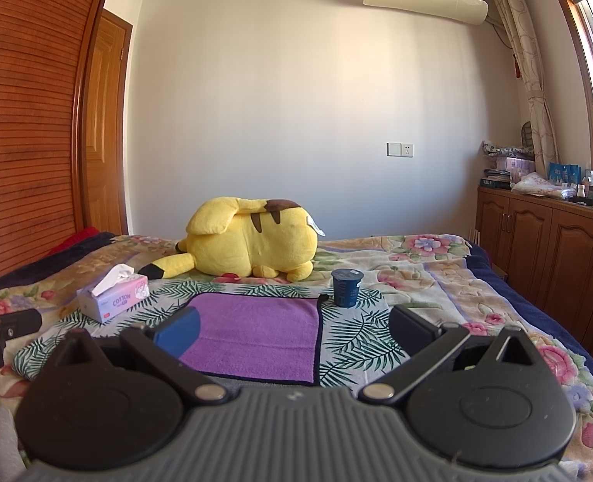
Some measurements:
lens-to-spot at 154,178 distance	1.8 m
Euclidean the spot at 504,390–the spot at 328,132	1.8 m
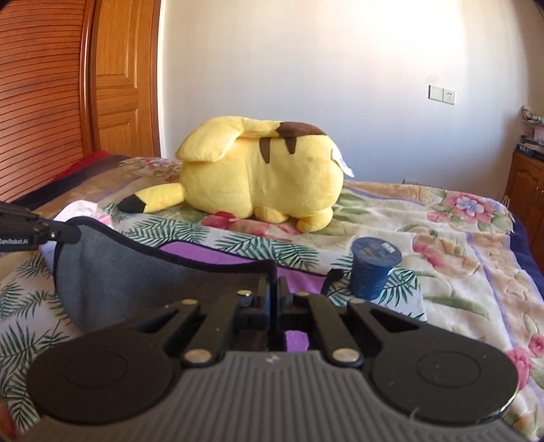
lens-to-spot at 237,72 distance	1.4 m
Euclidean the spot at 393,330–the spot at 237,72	1.7 m
